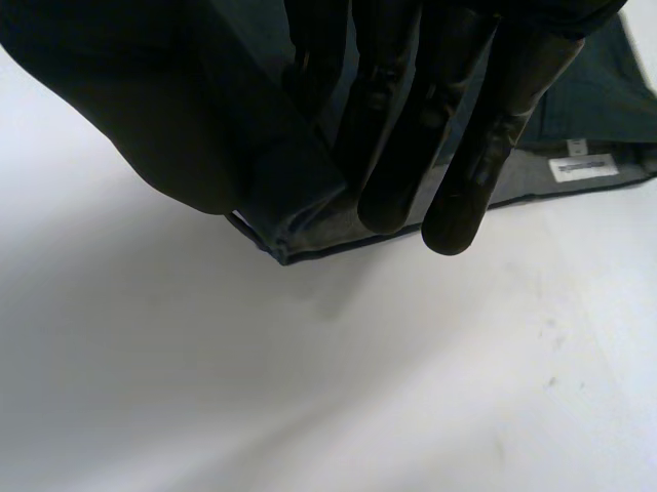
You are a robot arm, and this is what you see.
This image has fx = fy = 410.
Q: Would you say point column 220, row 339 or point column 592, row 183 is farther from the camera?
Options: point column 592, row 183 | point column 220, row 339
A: point column 592, row 183
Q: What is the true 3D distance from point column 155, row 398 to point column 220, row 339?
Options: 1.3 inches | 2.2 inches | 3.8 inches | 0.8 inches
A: 1.3 inches
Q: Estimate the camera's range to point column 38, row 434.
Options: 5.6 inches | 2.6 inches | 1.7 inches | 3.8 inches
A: 5.6 inches
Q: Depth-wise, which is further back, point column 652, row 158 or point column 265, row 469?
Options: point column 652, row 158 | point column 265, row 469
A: point column 652, row 158
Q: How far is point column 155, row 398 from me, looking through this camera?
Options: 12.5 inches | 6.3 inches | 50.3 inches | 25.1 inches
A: 6.3 inches
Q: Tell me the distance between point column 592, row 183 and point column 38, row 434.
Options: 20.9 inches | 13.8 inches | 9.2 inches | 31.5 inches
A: 13.8 inches
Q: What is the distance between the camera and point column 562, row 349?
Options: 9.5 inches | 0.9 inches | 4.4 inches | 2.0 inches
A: 9.5 inches
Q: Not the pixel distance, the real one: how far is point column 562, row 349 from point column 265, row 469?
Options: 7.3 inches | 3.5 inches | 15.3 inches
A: 7.3 inches
